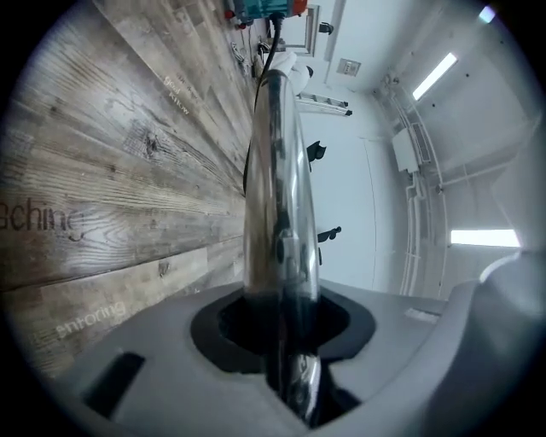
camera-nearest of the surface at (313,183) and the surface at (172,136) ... The surface at (172,136).
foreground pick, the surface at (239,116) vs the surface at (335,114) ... The surface at (239,116).
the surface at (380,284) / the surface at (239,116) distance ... 3.62 metres.
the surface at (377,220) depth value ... 2.28 metres.
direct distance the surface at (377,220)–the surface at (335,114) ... 2.57 metres.
